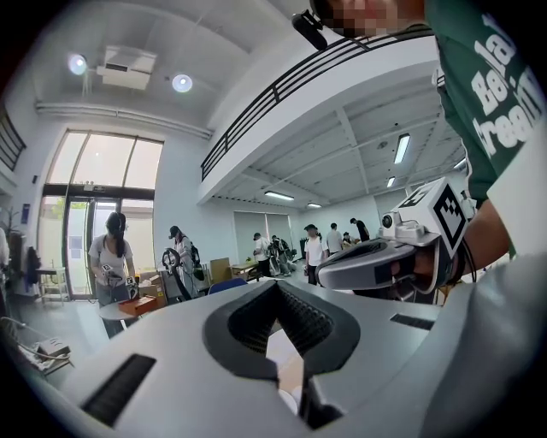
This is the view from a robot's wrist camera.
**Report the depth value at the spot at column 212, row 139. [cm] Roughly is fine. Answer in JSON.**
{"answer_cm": 344}

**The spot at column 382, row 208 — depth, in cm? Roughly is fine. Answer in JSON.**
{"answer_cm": 455}

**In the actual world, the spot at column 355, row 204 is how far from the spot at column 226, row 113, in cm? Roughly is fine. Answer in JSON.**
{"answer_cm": 571}

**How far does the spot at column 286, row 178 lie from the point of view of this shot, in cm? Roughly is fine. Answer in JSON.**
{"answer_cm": 274}

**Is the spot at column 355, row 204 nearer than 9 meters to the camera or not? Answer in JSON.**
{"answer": true}

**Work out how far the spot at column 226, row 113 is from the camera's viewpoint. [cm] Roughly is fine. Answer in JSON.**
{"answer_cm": 285}

